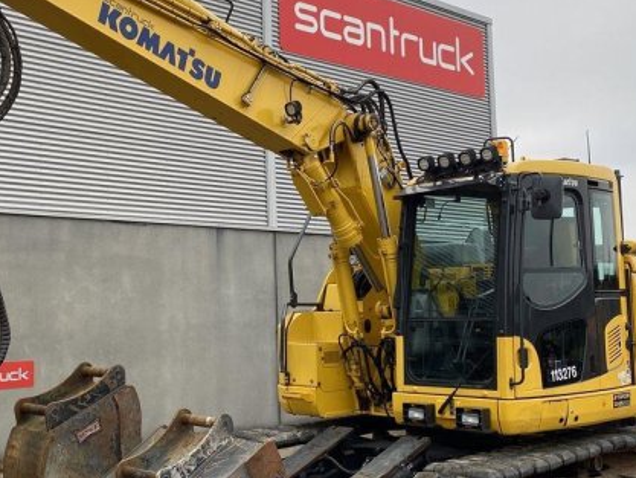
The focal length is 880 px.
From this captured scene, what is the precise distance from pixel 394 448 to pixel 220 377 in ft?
21.3

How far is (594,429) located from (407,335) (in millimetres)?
1818

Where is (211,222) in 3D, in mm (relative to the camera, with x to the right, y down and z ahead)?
(-1564, -247, 12786)

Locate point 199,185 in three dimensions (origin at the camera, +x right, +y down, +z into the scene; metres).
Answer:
(-1.73, -0.78, 12.71)

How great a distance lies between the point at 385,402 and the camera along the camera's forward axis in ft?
22.6

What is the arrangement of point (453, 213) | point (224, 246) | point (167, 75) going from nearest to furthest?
point (167, 75) < point (453, 213) < point (224, 246)

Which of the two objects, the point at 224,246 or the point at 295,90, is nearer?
the point at 295,90

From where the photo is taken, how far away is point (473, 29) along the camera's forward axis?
1740cm

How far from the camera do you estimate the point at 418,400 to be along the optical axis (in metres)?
6.39

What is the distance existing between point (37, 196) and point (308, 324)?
506cm

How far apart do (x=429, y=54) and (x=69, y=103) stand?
7464 mm

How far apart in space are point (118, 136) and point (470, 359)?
6993 mm

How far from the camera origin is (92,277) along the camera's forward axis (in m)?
11.1

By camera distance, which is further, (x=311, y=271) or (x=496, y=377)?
(x=311, y=271)

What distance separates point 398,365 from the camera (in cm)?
657

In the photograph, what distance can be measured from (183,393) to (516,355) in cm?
692

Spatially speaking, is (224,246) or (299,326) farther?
(224,246)

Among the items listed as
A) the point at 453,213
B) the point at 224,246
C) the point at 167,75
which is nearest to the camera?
the point at 167,75

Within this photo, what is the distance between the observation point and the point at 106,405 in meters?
5.27

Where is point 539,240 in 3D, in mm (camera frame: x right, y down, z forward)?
(1538, 12, 6412)

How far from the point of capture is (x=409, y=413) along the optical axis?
642 centimetres

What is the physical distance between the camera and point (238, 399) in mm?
12766

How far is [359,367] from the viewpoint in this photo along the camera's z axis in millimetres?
6974
